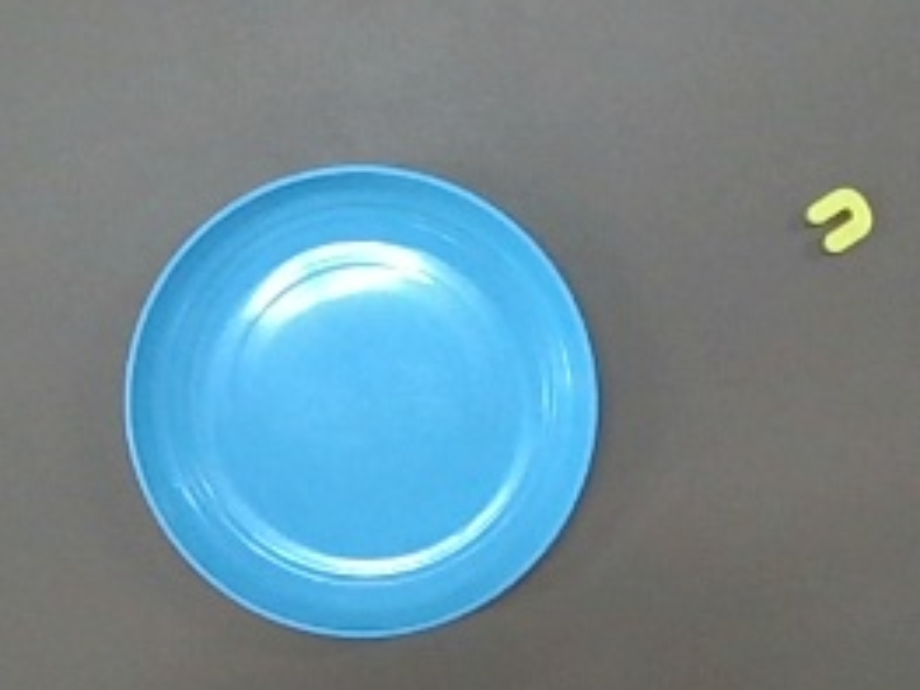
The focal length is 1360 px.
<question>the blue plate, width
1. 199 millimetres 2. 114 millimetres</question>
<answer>1</answer>
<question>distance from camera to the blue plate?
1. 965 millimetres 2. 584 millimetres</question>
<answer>2</answer>
